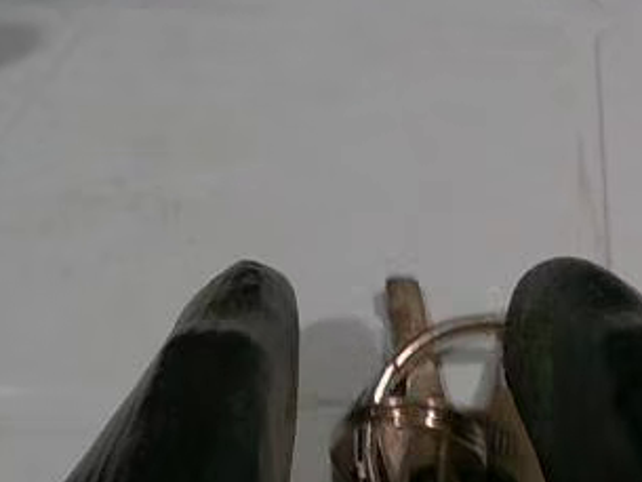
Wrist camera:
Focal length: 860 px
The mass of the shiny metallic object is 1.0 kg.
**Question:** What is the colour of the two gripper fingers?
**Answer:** Black or dark grey.

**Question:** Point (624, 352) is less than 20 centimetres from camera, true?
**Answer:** yes

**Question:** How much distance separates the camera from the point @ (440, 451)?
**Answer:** approximately 10.9 centimetres

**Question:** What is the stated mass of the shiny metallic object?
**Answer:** 1.0 kg

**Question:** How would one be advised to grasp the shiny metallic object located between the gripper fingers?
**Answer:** Gently, by its curved loop.

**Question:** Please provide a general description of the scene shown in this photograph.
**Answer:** The photograph looks past two rounded gripper fingers towards a mostly bare, lightly marked surface. A shiny metallic object and a narrow, elongated piece appear between the fingers at the bottom of the view.

